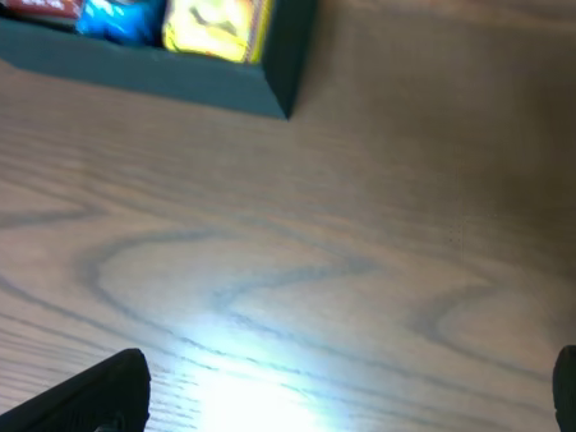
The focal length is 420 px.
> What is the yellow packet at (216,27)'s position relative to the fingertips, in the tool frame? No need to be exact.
3 inches to the left, 3 inches up, 6 inches forward
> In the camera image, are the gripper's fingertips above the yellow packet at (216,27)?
no
